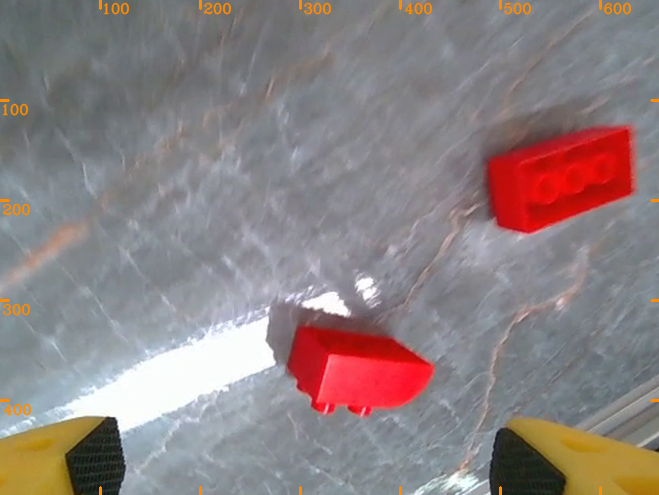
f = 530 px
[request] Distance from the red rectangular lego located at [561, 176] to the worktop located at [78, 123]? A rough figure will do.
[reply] 190 mm
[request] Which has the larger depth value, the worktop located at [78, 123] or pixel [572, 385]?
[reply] Pixel [572, 385]
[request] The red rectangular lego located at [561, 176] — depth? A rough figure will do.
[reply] 228 mm
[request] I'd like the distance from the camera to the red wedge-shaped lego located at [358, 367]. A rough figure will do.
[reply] 194 mm
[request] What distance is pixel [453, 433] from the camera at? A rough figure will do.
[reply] 261 mm
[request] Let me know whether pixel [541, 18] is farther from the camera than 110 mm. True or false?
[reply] True
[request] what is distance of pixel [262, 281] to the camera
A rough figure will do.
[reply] 206 mm
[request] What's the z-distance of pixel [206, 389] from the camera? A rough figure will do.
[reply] 205 mm
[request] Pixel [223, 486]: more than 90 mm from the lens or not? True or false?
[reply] True
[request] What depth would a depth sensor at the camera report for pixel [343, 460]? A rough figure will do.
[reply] 238 mm
